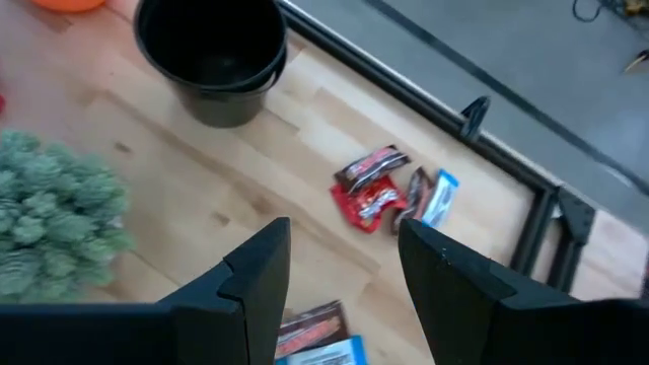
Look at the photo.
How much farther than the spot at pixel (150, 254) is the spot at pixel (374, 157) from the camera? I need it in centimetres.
6.1 cm
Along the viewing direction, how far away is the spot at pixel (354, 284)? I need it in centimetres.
38.4 cm
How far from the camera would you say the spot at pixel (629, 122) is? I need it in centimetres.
174.9 cm
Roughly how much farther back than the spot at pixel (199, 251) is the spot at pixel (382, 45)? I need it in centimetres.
123.5 cm
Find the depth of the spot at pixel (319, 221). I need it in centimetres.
39.9 cm
